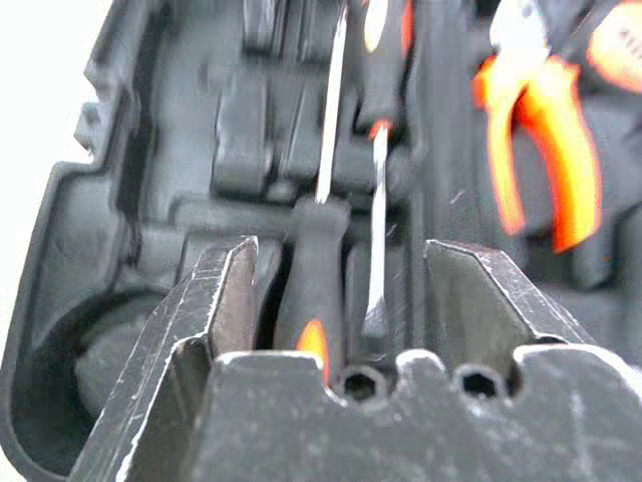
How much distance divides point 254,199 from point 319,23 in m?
0.094

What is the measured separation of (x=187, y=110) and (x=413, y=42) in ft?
0.348

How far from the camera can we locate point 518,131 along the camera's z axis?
173mm

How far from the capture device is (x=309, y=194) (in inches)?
6.19

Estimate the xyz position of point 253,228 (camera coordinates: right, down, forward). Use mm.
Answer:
(-25, -4, 153)

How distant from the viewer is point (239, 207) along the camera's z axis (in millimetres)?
156

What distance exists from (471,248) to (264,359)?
0.053m

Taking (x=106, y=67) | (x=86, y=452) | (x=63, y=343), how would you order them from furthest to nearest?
(x=106, y=67) → (x=63, y=343) → (x=86, y=452)

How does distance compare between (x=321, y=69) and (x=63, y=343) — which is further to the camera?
(x=321, y=69)

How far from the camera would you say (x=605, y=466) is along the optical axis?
0.046 metres

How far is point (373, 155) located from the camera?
162 mm

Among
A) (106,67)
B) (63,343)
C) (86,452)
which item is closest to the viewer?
(86,452)

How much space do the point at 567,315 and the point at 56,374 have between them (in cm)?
13.9

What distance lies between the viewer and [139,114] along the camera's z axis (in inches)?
6.26

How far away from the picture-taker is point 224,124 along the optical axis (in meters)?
0.158

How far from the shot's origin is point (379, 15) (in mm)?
180

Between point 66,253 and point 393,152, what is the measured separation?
127 mm

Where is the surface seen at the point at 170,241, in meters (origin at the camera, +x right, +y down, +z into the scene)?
(-0.055, 0.001, 0.145)

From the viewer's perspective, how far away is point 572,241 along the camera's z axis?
152 millimetres

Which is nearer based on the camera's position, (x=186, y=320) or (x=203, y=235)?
(x=186, y=320)

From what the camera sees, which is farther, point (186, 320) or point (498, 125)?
point (498, 125)

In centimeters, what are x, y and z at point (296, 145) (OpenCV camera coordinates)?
(-0.9, -3.7, 15.9)
